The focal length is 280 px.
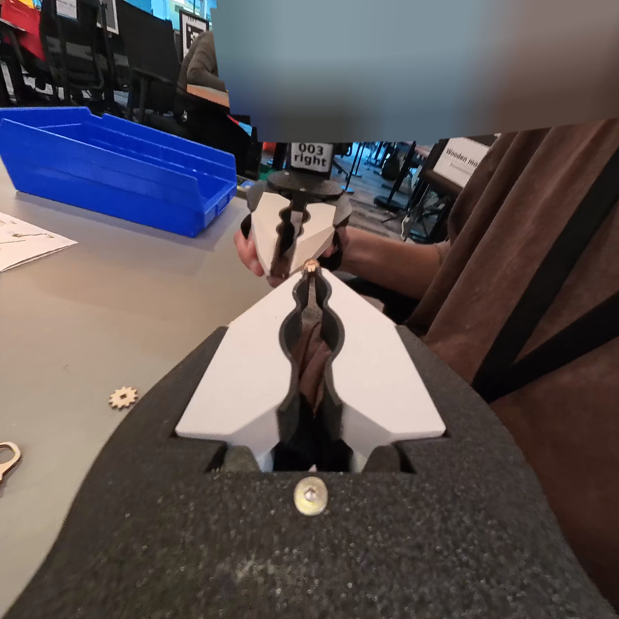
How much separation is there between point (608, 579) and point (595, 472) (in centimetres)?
4.3

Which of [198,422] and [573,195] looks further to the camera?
[573,195]

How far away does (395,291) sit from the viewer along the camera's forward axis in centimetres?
40.0

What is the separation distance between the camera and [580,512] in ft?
0.448

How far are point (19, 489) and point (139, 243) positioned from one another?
0.318m

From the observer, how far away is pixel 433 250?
37.7 centimetres

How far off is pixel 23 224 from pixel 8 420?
298 mm

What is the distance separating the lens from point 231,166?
56.8cm

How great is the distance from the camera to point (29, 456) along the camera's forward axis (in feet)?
0.626

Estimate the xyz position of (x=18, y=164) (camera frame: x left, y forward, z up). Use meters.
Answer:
(0.411, 0.398, 0.207)

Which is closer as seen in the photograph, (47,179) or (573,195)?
(573,195)

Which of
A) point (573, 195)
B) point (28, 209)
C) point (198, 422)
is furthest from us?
point (28, 209)

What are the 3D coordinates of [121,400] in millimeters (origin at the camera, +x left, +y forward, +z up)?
(151, 231, -73)

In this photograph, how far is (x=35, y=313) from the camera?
0.903ft

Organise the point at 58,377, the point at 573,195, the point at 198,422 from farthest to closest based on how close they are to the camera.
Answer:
the point at 58,377 → the point at 573,195 → the point at 198,422

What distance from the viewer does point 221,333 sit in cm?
9.4

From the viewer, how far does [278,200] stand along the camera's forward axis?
230 millimetres

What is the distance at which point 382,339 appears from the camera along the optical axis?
91 mm

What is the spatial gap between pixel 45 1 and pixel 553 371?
10.676 ft

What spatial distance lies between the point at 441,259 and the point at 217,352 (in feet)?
1.172

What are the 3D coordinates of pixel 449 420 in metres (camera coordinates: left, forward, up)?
(-0.034, 0.067, -0.026)

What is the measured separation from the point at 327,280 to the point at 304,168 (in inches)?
7.95
